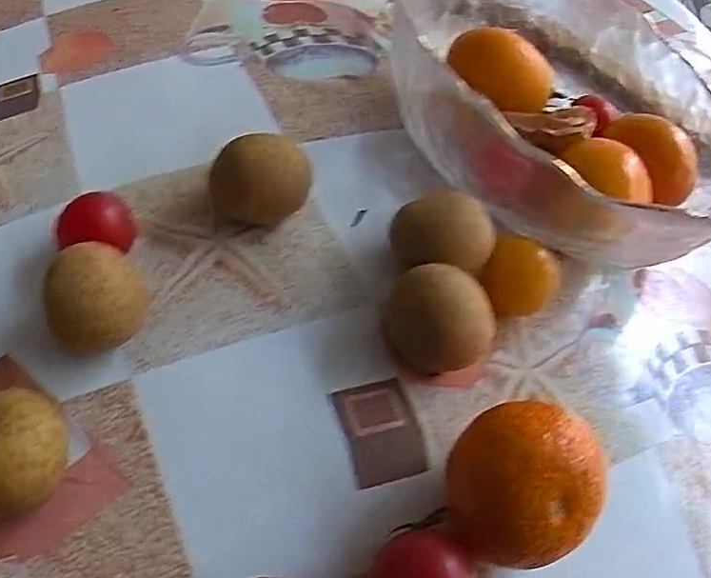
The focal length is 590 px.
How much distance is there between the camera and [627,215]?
5.49 inches

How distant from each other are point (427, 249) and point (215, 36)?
13.3 centimetres

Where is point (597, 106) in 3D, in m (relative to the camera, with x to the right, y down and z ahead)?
(0.088, -0.071, 0.196)

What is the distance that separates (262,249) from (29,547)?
99 millimetres

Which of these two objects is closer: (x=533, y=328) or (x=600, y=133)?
(x=533, y=328)

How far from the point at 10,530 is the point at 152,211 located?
9.7cm

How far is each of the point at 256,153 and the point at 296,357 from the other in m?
0.054

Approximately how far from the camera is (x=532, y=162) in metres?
0.140

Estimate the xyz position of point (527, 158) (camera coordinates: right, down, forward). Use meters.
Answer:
(0.043, -0.034, 0.140)

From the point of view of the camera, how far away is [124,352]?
0.458 feet

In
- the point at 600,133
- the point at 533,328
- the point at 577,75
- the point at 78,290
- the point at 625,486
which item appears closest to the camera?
the point at 78,290

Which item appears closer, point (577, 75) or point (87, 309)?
point (87, 309)

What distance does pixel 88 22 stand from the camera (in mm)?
215

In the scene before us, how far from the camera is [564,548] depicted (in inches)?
4.31

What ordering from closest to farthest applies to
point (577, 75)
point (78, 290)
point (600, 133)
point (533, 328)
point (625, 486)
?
point (78, 290)
point (625, 486)
point (533, 328)
point (600, 133)
point (577, 75)

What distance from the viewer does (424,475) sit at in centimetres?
13.6

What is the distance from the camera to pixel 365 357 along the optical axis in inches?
5.90

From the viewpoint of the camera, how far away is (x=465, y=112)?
14.6cm

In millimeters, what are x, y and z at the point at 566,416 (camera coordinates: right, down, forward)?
(46, 25, 120)

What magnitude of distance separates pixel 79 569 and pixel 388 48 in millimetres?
213

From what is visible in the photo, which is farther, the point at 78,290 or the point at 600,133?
the point at 600,133

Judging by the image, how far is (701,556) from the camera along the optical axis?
13.8 centimetres

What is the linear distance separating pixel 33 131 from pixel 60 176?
2.8 cm
